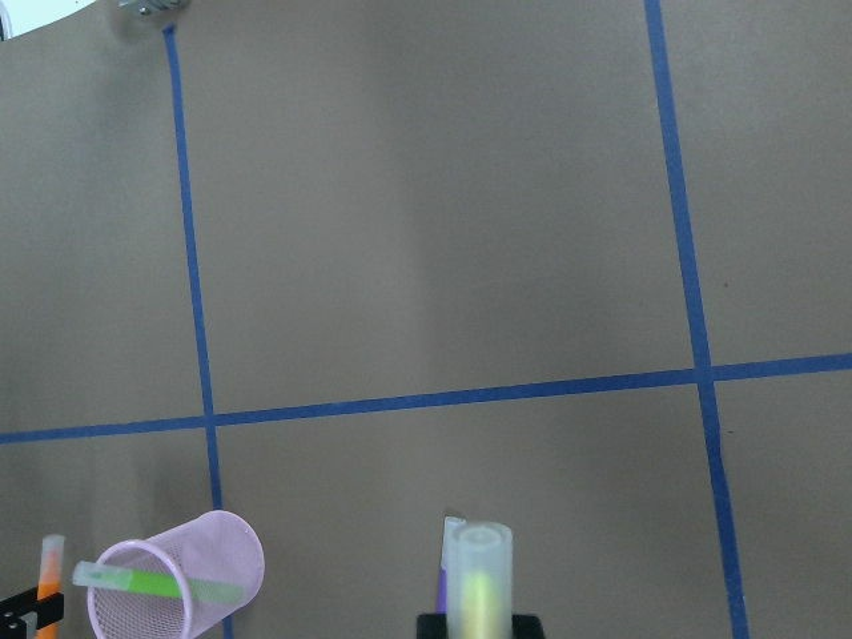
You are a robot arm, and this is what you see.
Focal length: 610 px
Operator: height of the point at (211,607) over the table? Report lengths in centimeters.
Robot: 6.7 cm
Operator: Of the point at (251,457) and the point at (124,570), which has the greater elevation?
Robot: The point at (124,570)
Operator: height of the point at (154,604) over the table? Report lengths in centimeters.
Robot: 6.2 cm
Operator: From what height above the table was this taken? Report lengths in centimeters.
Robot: 44.4 cm
